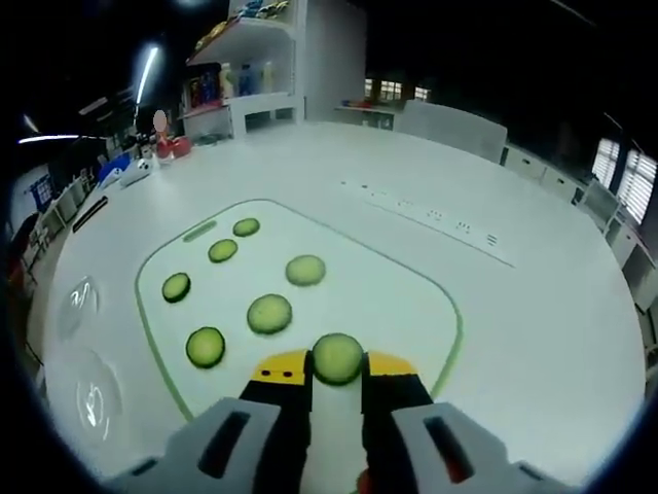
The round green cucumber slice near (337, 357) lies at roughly 0.11 metres from the camera.
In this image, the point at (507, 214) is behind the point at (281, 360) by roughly 0.19 metres.
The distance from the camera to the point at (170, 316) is 0.13 metres.
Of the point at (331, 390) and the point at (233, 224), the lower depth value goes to the point at (331, 390).
